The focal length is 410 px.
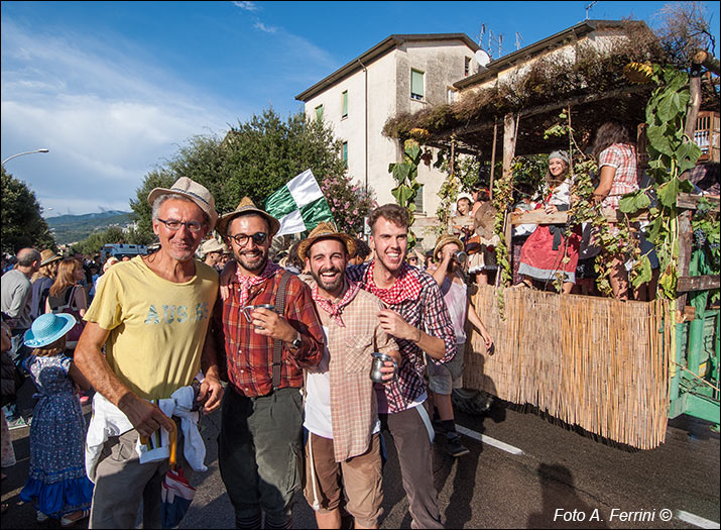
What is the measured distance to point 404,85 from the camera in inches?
779

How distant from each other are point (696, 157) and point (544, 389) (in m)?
2.23

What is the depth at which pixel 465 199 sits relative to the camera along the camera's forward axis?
6246mm

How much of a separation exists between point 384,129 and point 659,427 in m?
4.59

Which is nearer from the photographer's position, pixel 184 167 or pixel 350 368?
pixel 350 368

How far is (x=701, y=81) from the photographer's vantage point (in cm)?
321

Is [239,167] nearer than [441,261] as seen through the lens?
No

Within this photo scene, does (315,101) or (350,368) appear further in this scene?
(315,101)

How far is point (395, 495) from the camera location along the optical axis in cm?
327

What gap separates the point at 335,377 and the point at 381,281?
74cm

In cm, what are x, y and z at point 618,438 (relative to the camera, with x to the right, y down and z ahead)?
(204, 137, 325)

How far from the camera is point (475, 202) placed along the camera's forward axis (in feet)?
19.4

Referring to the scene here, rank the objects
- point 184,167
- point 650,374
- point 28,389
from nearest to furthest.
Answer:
1. point 650,374
2. point 28,389
3. point 184,167

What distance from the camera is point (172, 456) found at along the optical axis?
2.18 metres

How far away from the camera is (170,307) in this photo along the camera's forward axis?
215 centimetres

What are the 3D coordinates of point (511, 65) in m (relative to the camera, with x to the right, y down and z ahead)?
(1.82, -2.40, 4.95)

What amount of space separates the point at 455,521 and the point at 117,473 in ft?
7.30

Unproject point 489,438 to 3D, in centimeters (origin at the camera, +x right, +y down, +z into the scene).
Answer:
(132, 178, 421)

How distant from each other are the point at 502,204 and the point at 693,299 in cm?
189

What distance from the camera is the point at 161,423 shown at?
207cm

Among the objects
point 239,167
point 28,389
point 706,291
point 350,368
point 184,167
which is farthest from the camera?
point 184,167

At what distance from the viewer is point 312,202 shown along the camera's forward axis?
23.2 feet

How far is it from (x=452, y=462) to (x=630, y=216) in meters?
2.64
